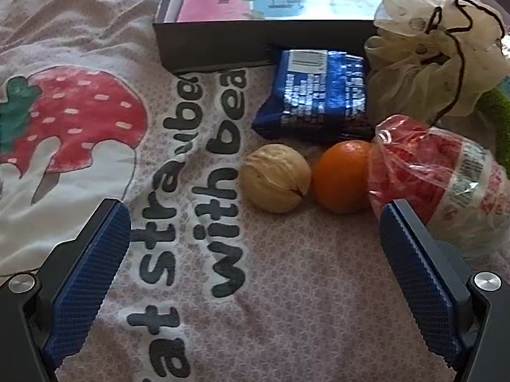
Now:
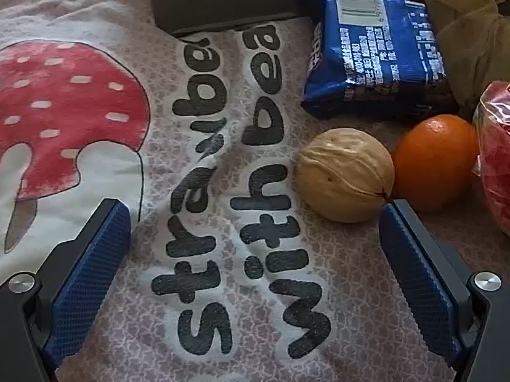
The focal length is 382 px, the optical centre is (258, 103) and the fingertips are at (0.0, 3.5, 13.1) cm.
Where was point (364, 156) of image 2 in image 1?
[283, 162]
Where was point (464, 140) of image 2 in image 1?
[362, 157]
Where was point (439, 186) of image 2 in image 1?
[339, 189]
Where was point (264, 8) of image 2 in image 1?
[244, 57]
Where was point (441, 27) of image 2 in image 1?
[371, 75]
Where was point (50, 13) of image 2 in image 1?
[84, 47]
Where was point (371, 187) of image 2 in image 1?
[286, 184]
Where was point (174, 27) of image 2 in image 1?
[174, 67]
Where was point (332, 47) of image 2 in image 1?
[279, 87]
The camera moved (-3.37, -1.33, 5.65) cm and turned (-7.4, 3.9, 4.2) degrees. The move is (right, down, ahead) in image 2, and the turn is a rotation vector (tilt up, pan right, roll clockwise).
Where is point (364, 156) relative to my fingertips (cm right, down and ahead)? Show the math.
In image 1: (283, 162)
Lens distortion: small
With the camera's turn undone = (283, 162) rotated by (7.4, -3.9, -4.2) degrees = (259, 111)
Parallax in x = 259 - 364 = -105 px
Pixels from centre = 259 - 258 = 1 px
Depth = (focal length * move right - pixels from centre * move ahead) / parallax = (382 * (-3.37) - 1 * 5.65) / (-105) = (-1287.34 - 5.65) / (-105) = -1292.99 / (-105) = 12.3 cm
Right of the camera ~ 3.6 cm
Down from the camera ~ 1.8 cm
Offset = (right, down, depth) - fingertips = (3.6, 1.8, 12.3) - (0.0, 3.5, 13.1) = (3.6, -1.7, -0.8) cm
If I closed now, would that point be between the fingertips? no
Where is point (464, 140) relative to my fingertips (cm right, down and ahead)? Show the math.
In image 1: (362, 157)
Lens distortion: too large to triangulate
Depth by eye ~ 11.9 cm
Right of the camera ~ 7.2 cm
Down from the camera ~ 1.3 cm
Offset = (right, down, depth) - fingertips = (7.2, 1.3, 11.9) - (0.0, 3.5, 13.1) = (7.2, -2.2, -1.2) cm
If I closed now, would that point be between the fingertips? no
